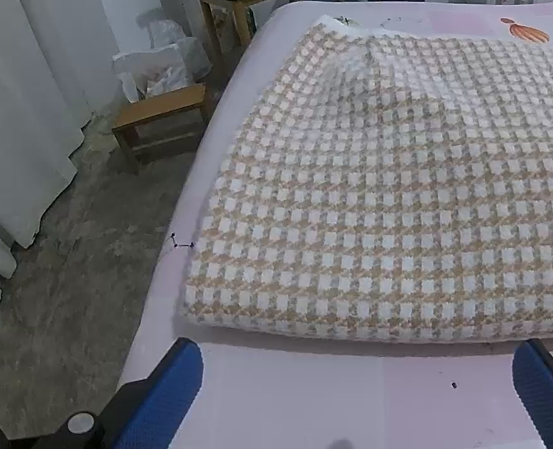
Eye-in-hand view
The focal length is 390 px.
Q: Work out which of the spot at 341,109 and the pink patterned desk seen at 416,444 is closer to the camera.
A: the pink patterned desk seen at 416,444
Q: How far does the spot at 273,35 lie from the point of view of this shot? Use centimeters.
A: approximately 53.0cm
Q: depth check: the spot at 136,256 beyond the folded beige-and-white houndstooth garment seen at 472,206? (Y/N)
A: Y
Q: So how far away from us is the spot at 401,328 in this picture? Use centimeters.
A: approximately 19.8cm
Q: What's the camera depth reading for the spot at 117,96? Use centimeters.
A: approximately 154.1cm
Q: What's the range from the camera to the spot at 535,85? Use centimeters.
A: approximately 23.6cm
